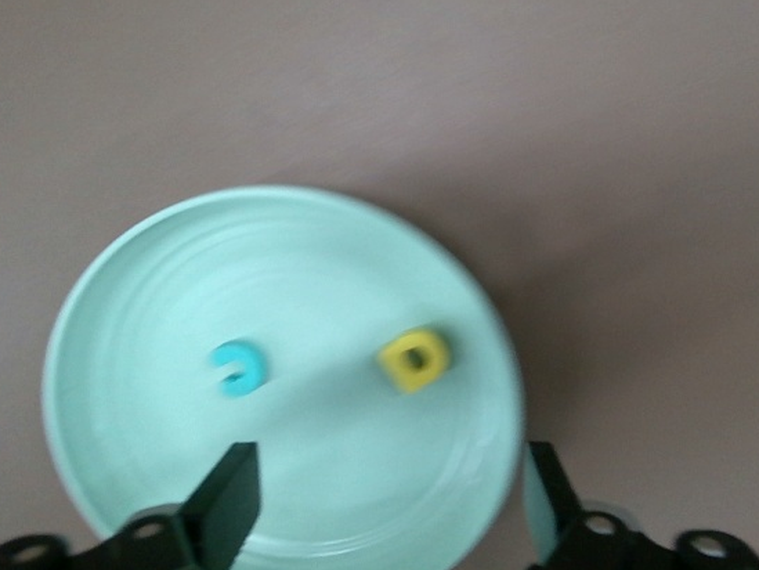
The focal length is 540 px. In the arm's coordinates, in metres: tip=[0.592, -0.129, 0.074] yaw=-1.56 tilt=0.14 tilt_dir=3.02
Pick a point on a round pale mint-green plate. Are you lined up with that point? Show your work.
Round pale mint-green plate: at (386, 480)
Where the gripper would land: (404, 371)
Offset right in the picture ≈ -0.011 m
Offset up in the picture ≈ -0.058 m
Picture right, in the arm's axes = (cos(yaw), sin(yaw)) = (cos(-1.56), sin(-1.56)) = (0.011, -1.000)
Picture up, in the arm's axes = (-sin(yaw), cos(yaw)) = (1.000, 0.011)
Move = offset right × picture right + offset up × picture up = -0.011 × (0.011, -1.000) + (-0.058) × (1.000, 0.011) = (-0.058, 0.010) m
New position = tip + move = (0.592, -0.129) + (-0.058, 0.010) = (0.534, -0.119) m
Distance to move = √((-0.058)² + 0.010²) = 0.059 m
Lined up (within 0.02 m)? 0.059 ≥ 0.02, so no
